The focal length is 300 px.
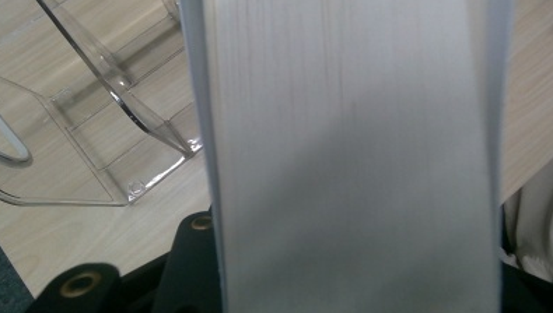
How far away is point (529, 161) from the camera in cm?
32.1

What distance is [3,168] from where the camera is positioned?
18.3cm

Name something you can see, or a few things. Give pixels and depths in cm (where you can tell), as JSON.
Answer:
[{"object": "clear dividers", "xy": [122, 91]}, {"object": "white page block", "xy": [353, 154], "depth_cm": 5.7}]

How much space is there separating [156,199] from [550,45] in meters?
0.468

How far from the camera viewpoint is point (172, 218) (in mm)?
305

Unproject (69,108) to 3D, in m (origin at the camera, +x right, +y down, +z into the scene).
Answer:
(-0.217, -0.051, 0.317)

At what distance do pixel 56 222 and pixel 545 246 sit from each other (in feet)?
1.865

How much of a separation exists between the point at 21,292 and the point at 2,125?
3.428 feet

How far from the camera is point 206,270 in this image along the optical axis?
0.228 ft

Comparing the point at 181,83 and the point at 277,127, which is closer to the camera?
the point at 277,127

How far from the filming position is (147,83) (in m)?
0.323

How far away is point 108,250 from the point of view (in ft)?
0.981

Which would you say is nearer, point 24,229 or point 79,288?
point 79,288

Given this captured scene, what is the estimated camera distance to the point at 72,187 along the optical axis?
0.305m

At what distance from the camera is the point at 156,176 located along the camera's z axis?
0.310 metres

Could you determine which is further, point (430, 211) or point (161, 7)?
point (161, 7)

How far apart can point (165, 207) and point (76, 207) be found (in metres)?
0.089

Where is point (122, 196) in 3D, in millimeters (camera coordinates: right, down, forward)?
(-155, 40, 305)
